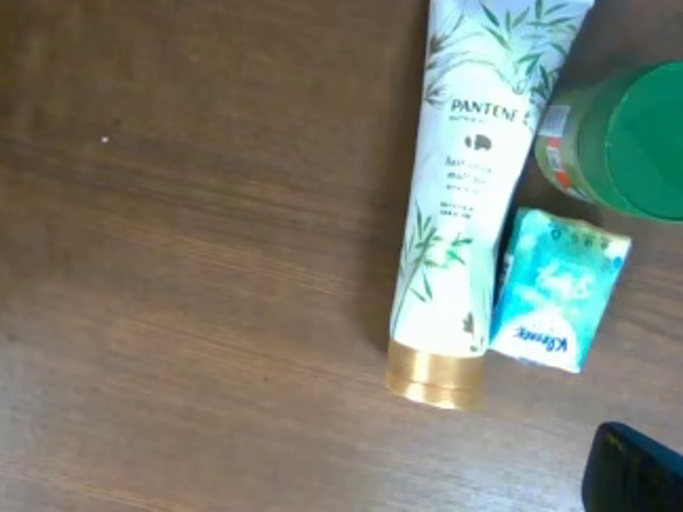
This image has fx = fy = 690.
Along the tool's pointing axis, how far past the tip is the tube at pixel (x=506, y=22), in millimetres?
265

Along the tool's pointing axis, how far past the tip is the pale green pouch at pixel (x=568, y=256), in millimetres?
224

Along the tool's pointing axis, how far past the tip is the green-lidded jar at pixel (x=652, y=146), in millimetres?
190

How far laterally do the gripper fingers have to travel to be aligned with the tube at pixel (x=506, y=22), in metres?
right by 0.121

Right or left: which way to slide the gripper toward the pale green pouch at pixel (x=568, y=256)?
right

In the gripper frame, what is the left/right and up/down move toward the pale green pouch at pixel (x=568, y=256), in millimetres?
right by 155; down by 89

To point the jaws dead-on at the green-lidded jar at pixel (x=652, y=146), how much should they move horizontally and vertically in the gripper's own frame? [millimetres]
right by 161; down by 20

